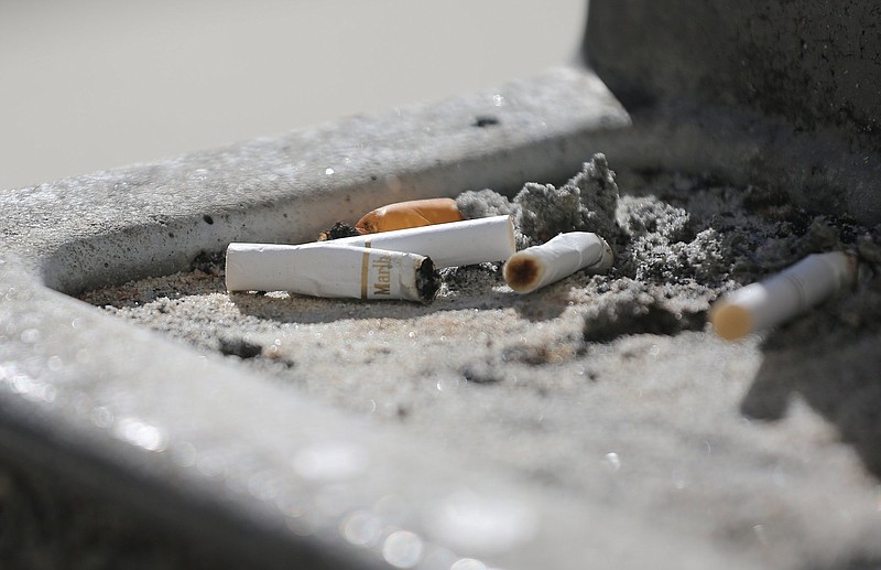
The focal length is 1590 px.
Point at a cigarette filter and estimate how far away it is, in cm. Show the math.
Location: (332, 271)
Edges: (228, 265), (439, 278)
Span in pixels = √((439 - 228)² + (278 - 265)²) = 211 px
Actual span ≈ 3.6 cm
Depth = focal length × actual span / span in pixels = 1590 × 3.6 / 211 = 27.1 cm
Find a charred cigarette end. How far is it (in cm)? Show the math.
Location: (782, 294)
Edges: (713, 326), (855, 261)
Span in pixels = √((855 - 713)² + (326 - 261)²) = 156 px
Actual span ≈ 2.3 cm
Depth = focal length × actual span / span in pixels = 1590 × 2.3 / 156 = 23.4 cm
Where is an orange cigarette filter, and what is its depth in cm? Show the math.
Location: (410, 215)
Edges: (355, 225), (458, 208)
Span in pixels = √((458 - 355)² + (225 - 208)²) = 104 px
Actual span ≈ 1.9 cm
Depth = focal length × actual span / span in pixels = 1590 × 1.9 / 104 = 29.0 cm
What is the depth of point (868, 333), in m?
0.236
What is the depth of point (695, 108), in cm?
34.2
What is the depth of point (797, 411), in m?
0.221
